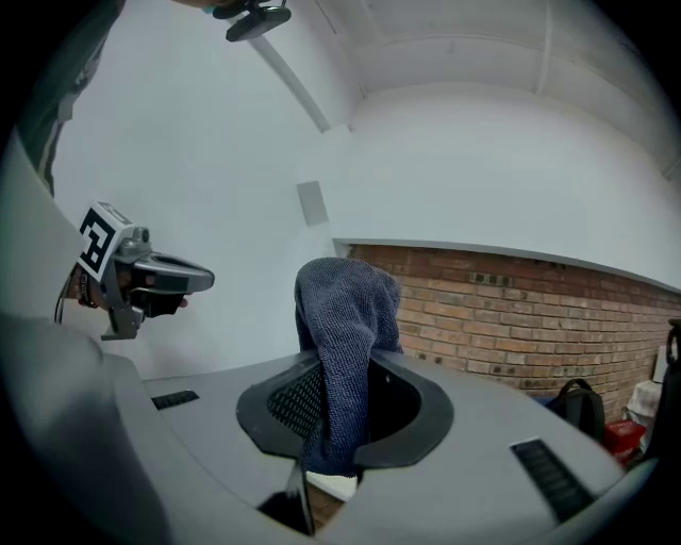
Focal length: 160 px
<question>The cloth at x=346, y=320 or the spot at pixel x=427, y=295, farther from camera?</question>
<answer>The spot at pixel x=427, y=295</answer>
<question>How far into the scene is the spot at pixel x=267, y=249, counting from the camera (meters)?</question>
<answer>Approx. 0.653 meters</answer>
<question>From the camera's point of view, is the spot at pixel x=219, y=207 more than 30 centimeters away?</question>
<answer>Yep</answer>
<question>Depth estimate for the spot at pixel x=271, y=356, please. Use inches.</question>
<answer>Approx. 24.5 inches</answer>
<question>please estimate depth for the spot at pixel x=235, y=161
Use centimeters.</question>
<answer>Approx. 52.2 centimeters</answer>
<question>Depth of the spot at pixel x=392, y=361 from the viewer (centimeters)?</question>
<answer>Approx. 8.3 centimeters</answer>
